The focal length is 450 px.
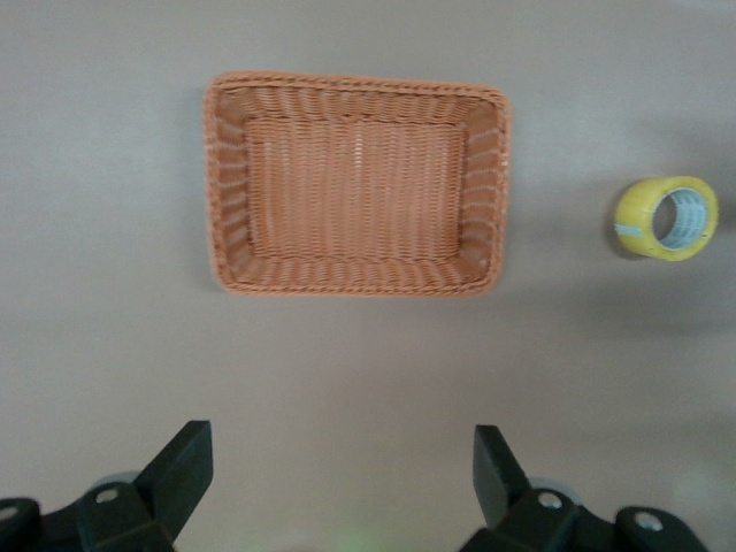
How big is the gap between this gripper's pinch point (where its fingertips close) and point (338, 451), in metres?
0.513

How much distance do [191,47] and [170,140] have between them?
0.361 feet

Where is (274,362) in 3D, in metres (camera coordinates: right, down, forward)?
(-0.132, 0.111, 0.605)

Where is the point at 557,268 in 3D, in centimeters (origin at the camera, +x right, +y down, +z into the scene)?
(26.0, -1.8, 62.3)

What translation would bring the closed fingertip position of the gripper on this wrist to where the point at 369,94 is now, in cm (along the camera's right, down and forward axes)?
(0.8, -27.1, 33.4)

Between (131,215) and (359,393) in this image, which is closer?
(131,215)

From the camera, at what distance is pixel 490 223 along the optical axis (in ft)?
1.770

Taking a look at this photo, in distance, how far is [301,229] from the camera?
1.874 feet

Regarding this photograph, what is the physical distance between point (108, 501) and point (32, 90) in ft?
1.922

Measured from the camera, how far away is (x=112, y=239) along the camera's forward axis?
1.805 feet

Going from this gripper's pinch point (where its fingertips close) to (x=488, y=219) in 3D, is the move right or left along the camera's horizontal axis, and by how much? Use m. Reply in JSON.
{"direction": "right", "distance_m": 0.152}

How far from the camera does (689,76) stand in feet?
1.932

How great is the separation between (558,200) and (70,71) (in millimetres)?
622

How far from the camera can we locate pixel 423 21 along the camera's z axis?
539 mm

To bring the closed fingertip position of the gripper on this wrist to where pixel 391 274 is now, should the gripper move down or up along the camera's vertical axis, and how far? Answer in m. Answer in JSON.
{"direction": "up", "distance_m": 0.071}

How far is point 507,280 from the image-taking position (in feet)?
2.028

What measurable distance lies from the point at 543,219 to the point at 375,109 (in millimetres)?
270

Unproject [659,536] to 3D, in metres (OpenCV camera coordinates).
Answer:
(0.060, 0.053, 0.092)

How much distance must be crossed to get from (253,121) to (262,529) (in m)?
0.573

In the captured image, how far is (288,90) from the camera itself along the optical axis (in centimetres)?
48.9

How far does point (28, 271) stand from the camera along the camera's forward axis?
1.794ft

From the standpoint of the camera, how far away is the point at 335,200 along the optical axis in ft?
1.861

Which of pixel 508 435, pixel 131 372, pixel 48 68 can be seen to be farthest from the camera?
pixel 508 435

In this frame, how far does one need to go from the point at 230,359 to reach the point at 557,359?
0.464 meters

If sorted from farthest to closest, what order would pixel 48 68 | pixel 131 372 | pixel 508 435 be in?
pixel 508 435, pixel 131 372, pixel 48 68

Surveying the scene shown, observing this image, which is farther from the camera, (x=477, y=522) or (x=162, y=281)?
(x=477, y=522)

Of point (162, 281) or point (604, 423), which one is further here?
point (604, 423)
